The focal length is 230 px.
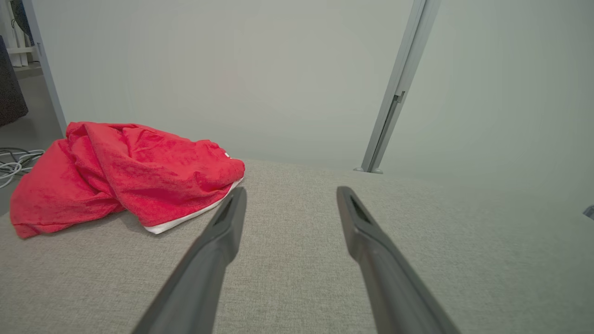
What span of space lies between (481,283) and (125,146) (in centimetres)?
44.8

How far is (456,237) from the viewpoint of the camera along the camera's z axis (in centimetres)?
31.3

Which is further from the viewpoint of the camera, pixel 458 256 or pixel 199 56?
pixel 199 56

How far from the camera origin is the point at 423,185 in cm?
45.9

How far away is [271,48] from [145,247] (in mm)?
568

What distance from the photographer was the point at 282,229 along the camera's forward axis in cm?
27.9

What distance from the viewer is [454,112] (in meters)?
0.700

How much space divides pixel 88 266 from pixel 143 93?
0.614 metres

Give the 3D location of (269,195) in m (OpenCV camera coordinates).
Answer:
(-0.041, 0.025, 0.339)

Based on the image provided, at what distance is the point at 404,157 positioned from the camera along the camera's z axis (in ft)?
2.579

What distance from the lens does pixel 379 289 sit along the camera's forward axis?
0.064m

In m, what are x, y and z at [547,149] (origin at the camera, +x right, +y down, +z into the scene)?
(0.881, -0.106, 0.759)

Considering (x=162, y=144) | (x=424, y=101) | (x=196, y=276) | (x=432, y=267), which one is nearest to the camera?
(x=196, y=276)

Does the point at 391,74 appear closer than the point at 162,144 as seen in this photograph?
No

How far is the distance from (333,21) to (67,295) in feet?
2.297

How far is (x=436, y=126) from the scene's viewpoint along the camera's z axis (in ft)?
2.383

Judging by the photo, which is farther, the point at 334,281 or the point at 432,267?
the point at 432,267

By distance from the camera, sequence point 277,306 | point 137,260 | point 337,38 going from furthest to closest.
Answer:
point 337,38
point 137,260
point 277,306

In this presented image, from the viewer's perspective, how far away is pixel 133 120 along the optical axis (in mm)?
694

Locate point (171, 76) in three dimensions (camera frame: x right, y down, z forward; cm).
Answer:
(-35.4, -29.1, 63.5)

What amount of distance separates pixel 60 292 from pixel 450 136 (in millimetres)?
933

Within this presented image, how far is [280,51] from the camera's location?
1.997ft

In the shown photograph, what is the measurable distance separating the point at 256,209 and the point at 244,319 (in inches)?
5.59
